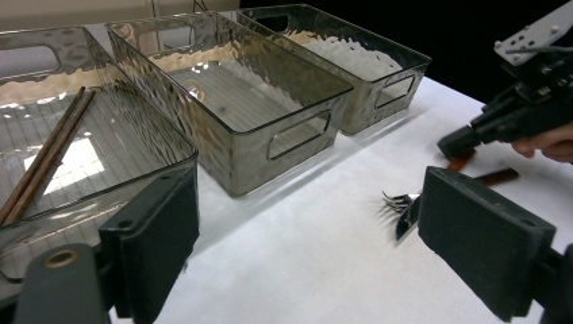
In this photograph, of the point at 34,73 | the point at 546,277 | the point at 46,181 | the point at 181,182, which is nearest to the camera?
the point at 546,277

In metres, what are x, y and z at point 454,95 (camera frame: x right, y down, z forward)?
(0.295, -0.116, 0.505)

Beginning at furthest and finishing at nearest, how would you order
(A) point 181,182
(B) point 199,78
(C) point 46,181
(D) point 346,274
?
(B) point 199,78, (C) point 46,181, (D) point 346,274, (A) point 181,182

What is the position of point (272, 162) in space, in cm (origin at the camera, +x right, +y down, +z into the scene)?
(-1.2, 0.1, 27.1)

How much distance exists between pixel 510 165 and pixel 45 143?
528mm

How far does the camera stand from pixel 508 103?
322 millimetres

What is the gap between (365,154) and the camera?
0.347 metres

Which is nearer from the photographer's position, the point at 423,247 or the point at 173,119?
the point at 423,247

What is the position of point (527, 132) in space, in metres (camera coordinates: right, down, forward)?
(0.244, -0.029, 0.292)

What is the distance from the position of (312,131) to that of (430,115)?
20.4cm

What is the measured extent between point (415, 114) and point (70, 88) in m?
0.465

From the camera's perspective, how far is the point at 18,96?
1.068 ft

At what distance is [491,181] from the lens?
13.41 inches

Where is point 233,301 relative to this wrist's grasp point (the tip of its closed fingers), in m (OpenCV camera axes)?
(-0.047, 0.091, 0.089)

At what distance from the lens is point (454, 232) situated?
0.083m

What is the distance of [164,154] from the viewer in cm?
26.3

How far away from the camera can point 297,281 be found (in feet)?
0.720

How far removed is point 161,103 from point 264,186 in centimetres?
14.1

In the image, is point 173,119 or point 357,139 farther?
point 357,139

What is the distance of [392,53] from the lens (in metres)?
0.443

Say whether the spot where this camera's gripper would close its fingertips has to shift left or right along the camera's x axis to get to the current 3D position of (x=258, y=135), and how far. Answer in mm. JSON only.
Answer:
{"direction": "left", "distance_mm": 31}

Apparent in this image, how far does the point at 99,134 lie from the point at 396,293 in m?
0.321

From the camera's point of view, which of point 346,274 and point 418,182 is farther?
point 418,182

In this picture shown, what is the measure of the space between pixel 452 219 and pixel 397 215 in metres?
0.210

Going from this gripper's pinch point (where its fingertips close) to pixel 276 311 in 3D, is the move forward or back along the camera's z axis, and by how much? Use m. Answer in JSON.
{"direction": "forward", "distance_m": 0.089}

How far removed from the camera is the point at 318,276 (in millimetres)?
225

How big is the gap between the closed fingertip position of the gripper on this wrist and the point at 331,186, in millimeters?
192
